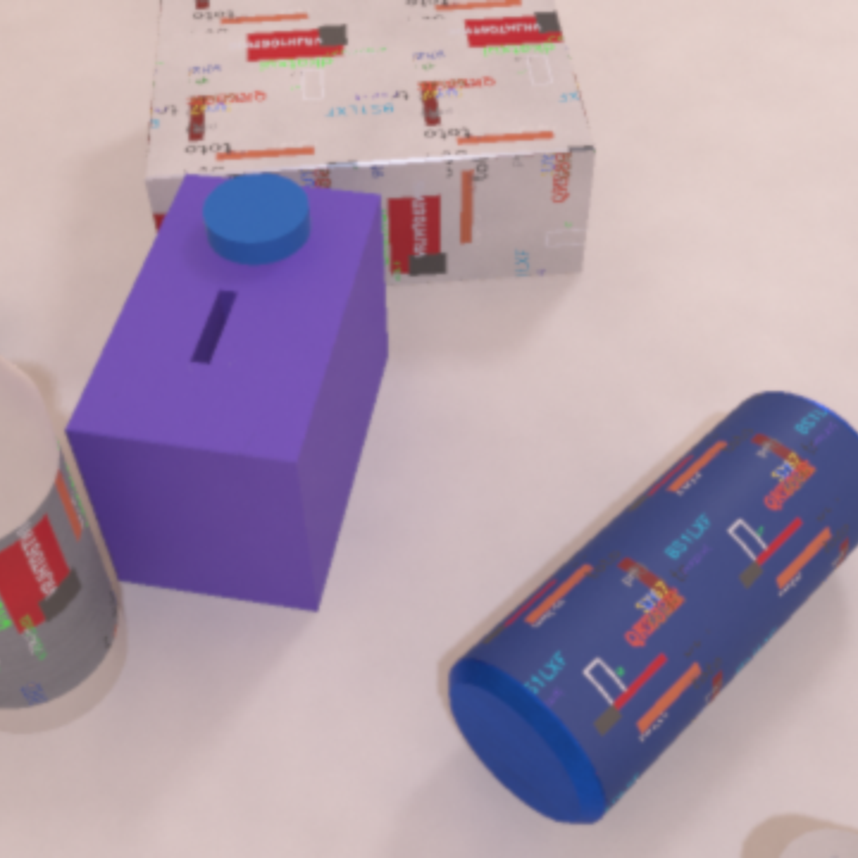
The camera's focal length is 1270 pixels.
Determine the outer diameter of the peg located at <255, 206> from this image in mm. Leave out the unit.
32

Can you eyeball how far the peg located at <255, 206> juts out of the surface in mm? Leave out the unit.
9

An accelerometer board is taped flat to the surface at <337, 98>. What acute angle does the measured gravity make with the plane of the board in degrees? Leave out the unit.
90

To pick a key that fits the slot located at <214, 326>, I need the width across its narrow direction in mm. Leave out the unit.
6

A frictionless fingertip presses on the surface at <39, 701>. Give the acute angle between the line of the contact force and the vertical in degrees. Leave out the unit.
89

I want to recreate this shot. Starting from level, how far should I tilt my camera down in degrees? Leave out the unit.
50

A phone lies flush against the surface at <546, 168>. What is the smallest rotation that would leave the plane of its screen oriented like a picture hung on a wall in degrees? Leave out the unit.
0

